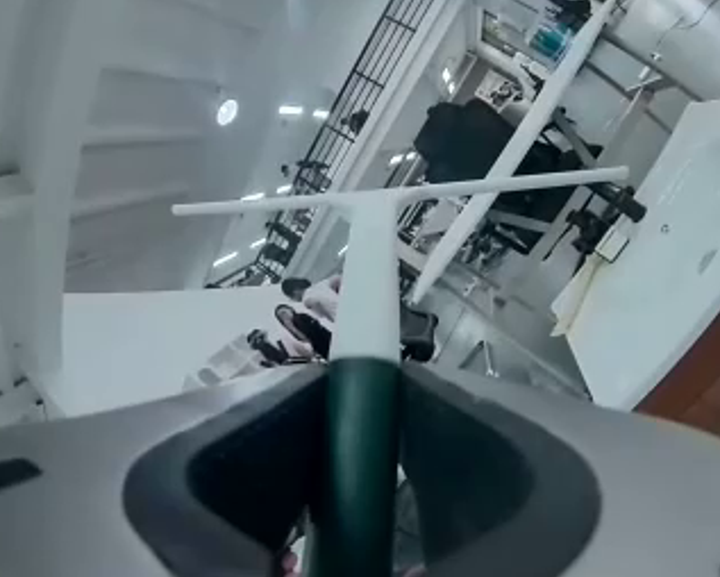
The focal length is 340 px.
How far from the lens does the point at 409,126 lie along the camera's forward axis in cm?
617.9

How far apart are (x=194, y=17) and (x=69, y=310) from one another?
4.33 metres

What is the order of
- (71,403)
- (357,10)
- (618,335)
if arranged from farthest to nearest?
(357,10) > (71,403) > (618,335)

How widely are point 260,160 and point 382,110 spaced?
272.1 cm

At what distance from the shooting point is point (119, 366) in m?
3.15

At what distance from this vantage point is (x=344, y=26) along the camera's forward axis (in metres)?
5.26

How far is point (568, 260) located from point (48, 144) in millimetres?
2664

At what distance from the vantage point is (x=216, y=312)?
437.9 centimetres

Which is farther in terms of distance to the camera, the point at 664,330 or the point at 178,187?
the point at 178,187

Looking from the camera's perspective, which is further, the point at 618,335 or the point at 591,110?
the point at 591,110

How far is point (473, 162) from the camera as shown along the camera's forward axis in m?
1.60

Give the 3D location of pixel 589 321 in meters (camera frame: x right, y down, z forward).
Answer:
(0.468, 0.088, 0.645)

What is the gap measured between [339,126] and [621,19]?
507.8 cm

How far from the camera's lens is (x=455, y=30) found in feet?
16.38

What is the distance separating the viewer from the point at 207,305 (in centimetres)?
438.7

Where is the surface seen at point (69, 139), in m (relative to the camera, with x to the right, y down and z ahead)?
(-1.290, -0.569, 1.135)

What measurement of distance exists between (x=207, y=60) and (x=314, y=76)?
2231 millimetres

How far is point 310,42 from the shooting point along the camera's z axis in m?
5.21

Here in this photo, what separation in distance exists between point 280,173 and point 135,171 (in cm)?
303.9

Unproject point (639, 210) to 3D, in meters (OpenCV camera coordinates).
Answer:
(0.597, -0.134, 0.598)

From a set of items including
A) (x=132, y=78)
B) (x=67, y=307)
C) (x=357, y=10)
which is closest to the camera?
(x=67, y=307)

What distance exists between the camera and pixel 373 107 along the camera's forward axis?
563.2cm

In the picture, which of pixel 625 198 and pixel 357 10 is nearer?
pixel 625 198
